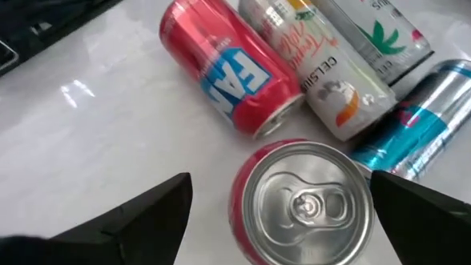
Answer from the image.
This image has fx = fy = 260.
Q: State the lateral offset of the upright red aluminium Fanta can at pixel [303, 210] with respect to the gripper tips. (in centimeters)
A: right by 0.9 cm
Q: Estimate how far from the lens the upright red aluminium Fanta can at pixel [303, 210] is. (in centimeters)
A: 10.8 cm
Q: As viewed from the wrist camera, by how much is the upright red aluminium Fanta can at pixel [303, 210] above or below the gripper's line (centimeters)?
A: down by 0.8 cm
